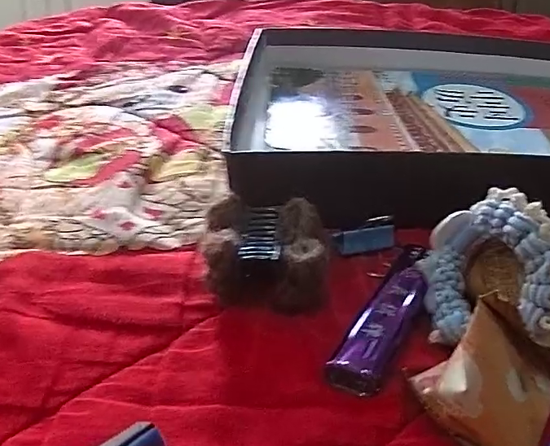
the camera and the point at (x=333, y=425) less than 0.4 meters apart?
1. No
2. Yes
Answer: 2
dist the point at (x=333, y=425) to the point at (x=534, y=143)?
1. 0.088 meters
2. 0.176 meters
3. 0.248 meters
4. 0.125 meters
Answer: 3
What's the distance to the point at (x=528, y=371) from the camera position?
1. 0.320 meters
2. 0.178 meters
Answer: 2
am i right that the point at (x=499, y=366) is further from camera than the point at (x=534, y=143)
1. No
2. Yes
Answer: 1
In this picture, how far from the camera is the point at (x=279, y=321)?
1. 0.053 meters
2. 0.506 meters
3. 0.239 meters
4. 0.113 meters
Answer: 3
